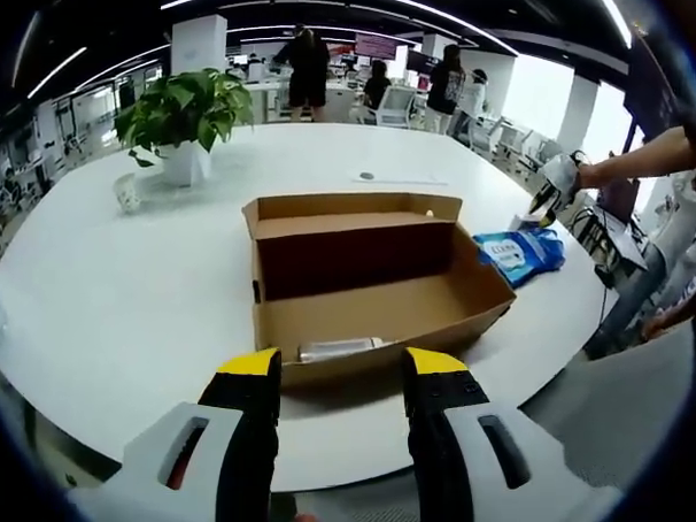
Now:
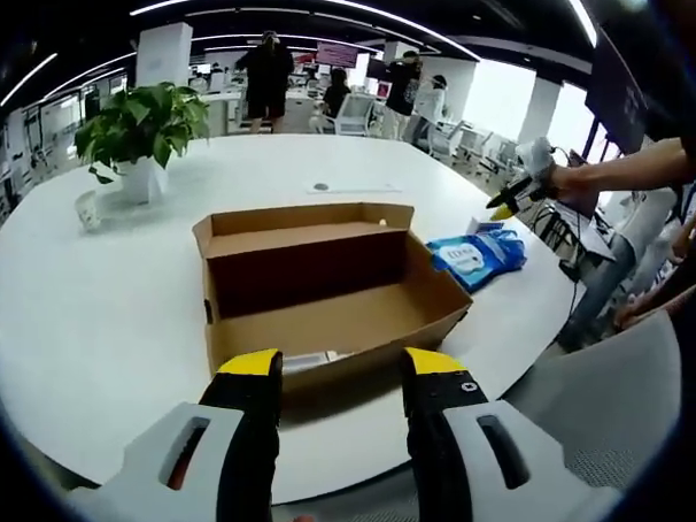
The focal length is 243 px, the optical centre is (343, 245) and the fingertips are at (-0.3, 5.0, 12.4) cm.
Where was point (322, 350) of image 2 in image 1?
[368, 337]
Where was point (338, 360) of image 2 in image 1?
[382, 347]
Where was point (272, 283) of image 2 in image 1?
[321, 267]
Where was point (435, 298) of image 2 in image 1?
[480, 291]
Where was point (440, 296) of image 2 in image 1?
[485, 289]
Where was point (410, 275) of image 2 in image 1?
[455, 267]
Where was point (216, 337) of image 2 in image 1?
[263, 318]
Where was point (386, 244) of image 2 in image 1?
[433, 234]
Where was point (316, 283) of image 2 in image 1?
[363, 269]
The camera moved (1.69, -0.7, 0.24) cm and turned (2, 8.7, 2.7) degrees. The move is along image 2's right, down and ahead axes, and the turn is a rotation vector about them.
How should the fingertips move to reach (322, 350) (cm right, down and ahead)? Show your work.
Match in image 1: (368, 337)
Lens distortion: too large to triangulate
Estimated depth ≈ 28.0 cm
Right of the camera ≈ -2.6 cm
Down from the camera ≈ 13.0 cm
From the fingertips = (right, down, depth) - fingertips = (-2.6, 13.0, 28.0) - (-0.3, 5.0, 12.4) = (-2.3, 8.0, 15.6) cm
If I closed now, would that point be between the fingertips? no
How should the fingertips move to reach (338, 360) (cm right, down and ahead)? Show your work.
Match in image 1: (382, 347)
Lens distortion: too large to triangulate
Estimated depth ≈ 19.9 cm
Right of the camera ≈ -0.5 cm
Down from the camera ≈ 10.2 cm
From the fingertips = (right, down, depth) - fingertips = (-0.5, 10.2, 19.9) - (-0.3, 5.0, 12.4) = (-0.2, 5.2, 7.5) cm
If I closed now, would that point be between the fingertips? no
